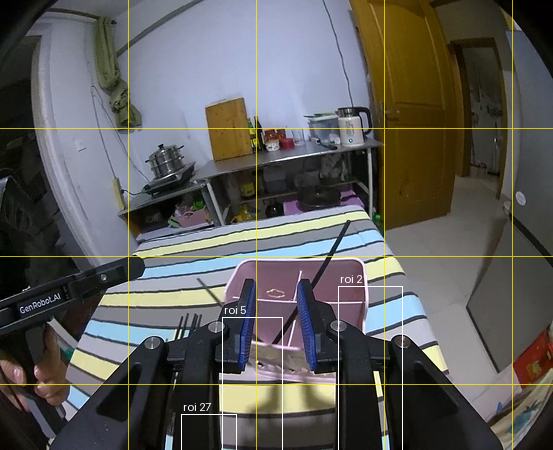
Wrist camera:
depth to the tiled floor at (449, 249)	4 feet
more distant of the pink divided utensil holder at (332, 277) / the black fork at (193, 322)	the black fork
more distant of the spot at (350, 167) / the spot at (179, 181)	the spot at (350, 167)
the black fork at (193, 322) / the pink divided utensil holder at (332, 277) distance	1 foot
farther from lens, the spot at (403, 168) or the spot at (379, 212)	the spot at (379, 212)
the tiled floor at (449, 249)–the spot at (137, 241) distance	8 feet
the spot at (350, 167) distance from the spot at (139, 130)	6 feet
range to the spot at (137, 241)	5 feet
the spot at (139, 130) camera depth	5 feet
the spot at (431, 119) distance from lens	4 feet
